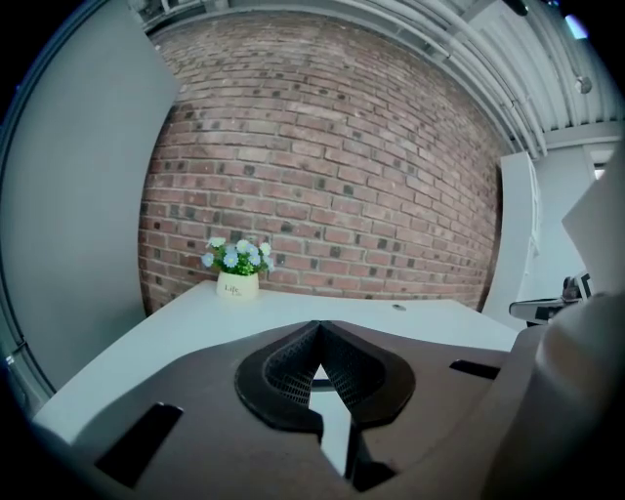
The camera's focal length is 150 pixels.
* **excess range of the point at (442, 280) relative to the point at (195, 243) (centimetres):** 21
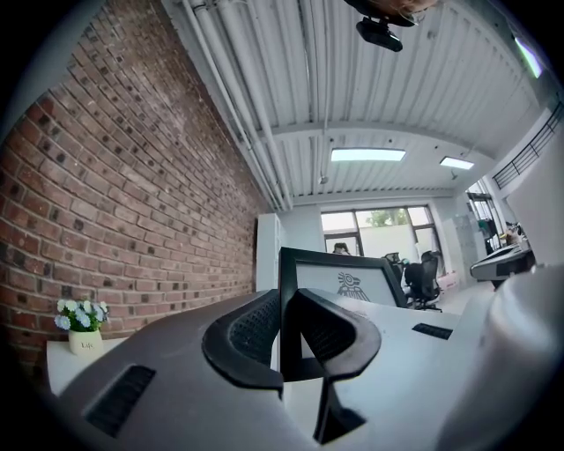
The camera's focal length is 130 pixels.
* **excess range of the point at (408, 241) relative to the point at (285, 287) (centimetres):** 262
